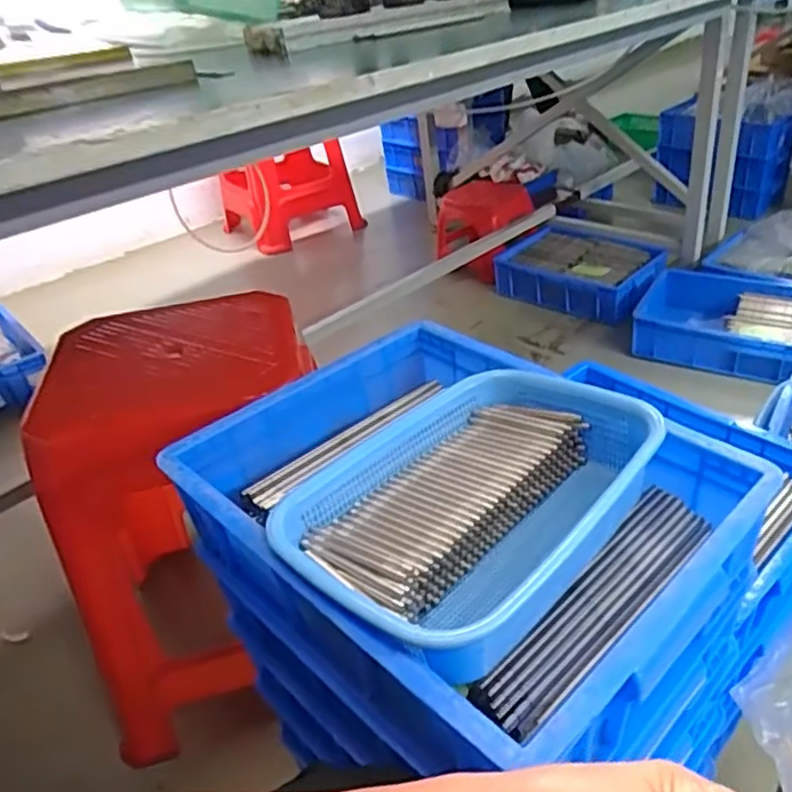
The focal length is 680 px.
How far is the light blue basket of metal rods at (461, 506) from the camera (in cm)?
53.0
